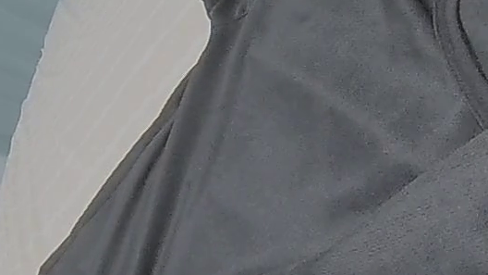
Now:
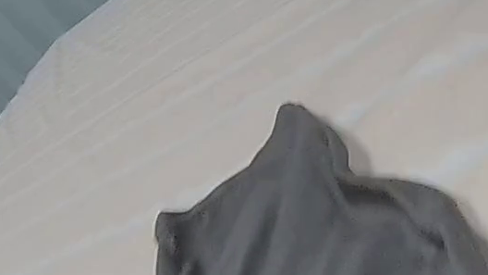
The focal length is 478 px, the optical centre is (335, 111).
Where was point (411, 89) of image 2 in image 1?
out of view
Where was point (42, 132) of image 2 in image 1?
[81, 47]
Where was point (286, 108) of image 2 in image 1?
out of view
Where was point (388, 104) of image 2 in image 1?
out of view
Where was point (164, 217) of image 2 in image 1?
out of view
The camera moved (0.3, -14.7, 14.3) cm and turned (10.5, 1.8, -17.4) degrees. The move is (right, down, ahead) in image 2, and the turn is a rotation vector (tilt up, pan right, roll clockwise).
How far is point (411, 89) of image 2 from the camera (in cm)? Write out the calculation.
Match in image 1: out of view, so can't triangulate
Depth by eye ≈ 29.1 cm
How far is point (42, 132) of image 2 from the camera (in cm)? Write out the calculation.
Match in image 1: (81, 47)
Lens distortion: too large to triangulate
Depth by eye ≈ 71.2 cm
